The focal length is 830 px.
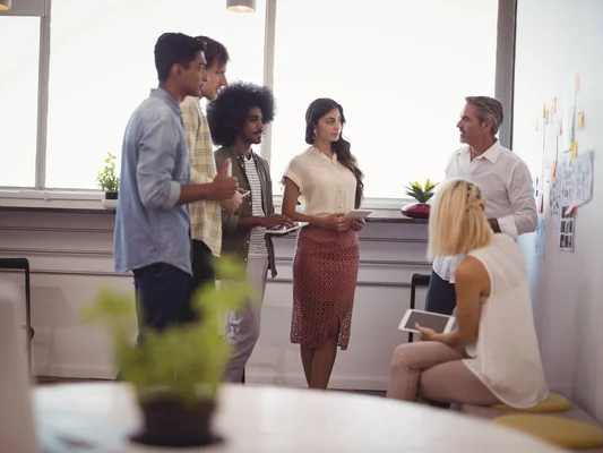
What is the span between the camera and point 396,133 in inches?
194

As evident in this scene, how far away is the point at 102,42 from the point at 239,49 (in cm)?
83

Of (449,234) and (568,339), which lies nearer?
(449,234)

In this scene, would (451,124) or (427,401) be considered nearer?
(427,401)

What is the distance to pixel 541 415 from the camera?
8.10ft

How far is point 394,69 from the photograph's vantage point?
4906mm

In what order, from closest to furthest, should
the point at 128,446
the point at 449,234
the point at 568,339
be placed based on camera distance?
the point at 128,446 < the point at 449,234 < the point at 568,339

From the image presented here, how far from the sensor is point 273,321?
4.69 meters

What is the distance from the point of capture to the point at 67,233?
15.7 feet

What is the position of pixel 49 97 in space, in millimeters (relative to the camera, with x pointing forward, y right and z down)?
(5017, -1518, -773)

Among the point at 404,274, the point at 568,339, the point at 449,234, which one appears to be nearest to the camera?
the point at 449,234

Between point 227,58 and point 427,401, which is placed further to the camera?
point 227,58

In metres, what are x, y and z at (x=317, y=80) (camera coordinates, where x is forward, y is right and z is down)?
(4.93, 0.09, -0.86)

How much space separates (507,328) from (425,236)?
2234mm

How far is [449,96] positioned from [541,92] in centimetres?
94

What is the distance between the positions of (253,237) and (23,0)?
2412 millimetres

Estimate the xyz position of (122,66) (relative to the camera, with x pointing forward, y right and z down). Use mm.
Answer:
(5001, -1072, -960)

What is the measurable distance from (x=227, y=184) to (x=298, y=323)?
1.35 m

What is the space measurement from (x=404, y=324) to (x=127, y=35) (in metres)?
3.07

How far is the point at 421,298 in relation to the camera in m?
4.67

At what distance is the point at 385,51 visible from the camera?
4902 mm

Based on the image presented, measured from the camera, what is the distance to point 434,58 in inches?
193

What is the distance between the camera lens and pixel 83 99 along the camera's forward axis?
5.02m
